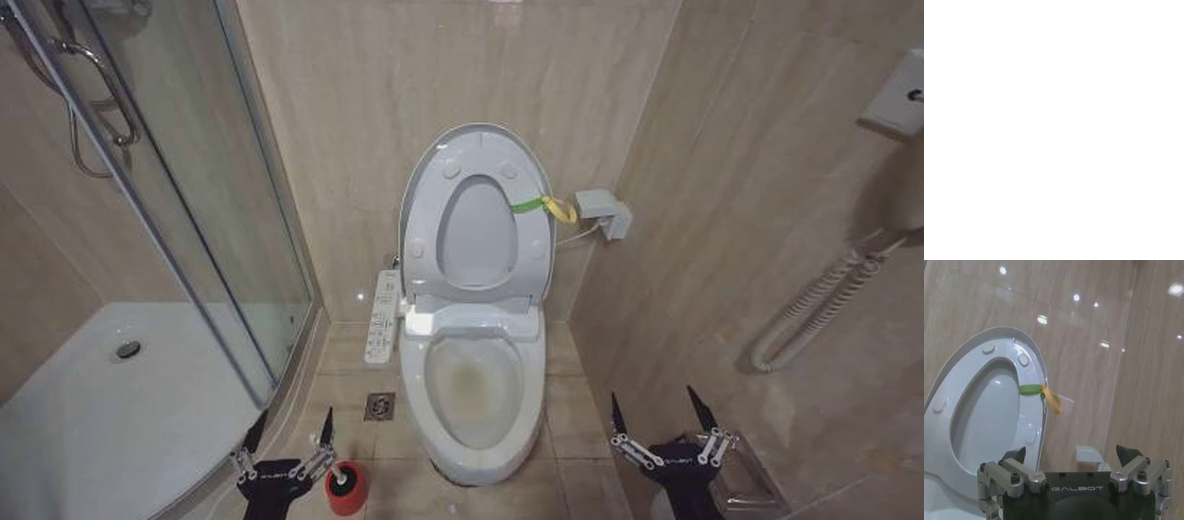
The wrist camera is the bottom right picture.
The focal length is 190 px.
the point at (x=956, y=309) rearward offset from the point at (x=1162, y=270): 319 mm
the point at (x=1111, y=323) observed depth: 967 mm
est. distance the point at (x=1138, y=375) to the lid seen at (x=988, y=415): 544 mm
